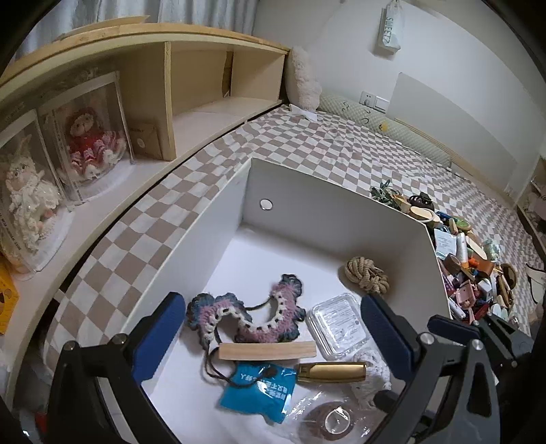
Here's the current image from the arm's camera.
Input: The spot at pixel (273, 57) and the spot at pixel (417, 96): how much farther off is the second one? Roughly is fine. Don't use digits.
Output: one hundred ten millimetres
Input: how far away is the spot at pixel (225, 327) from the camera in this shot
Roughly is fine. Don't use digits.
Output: two hundred thirteen millimetres
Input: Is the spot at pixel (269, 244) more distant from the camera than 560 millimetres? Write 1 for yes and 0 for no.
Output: 0
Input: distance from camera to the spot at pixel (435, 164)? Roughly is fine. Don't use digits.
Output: eight hundred thirty-three millimetres
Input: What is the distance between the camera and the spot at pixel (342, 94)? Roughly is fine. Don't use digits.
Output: nine hundred sixty-eight millimetres
